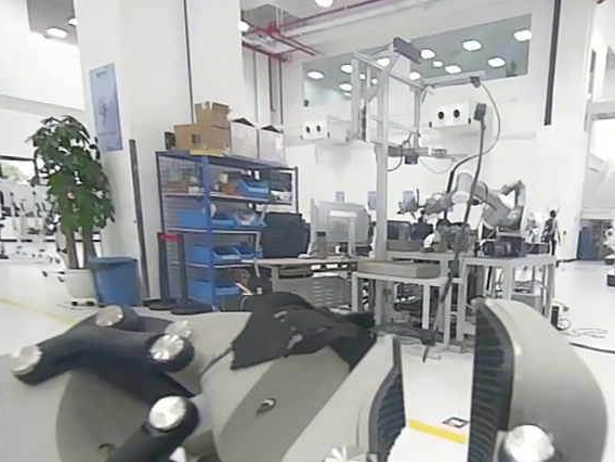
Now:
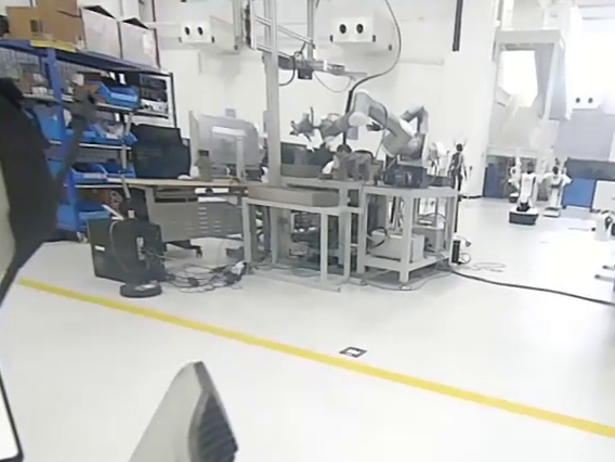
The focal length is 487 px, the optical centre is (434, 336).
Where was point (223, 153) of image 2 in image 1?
[337, 233]
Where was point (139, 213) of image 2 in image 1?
[265, 289]
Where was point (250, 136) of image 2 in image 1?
[361, 216]
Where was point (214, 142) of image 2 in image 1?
[330, 224]
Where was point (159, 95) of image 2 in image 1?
[285, 187]
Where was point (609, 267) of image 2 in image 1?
out of view
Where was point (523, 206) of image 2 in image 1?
out of view
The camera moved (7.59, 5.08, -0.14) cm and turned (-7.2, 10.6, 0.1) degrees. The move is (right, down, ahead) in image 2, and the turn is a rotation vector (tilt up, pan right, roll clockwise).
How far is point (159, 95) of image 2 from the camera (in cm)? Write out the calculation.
Match in image 1: (285, 187)
Lens distortion: small
With the camera's turn undone = (285, 187) rotated by (7.2, -10.6, -0.1) degrees = (168, 102)
Parallax in x = 168 - 159 = 9 px, too small to triangulate
Depth ≈ 449.9 cm
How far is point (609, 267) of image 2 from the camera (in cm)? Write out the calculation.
Match in image 1: out of view, so can't triangulate
Depth ≈ 552.6 cm
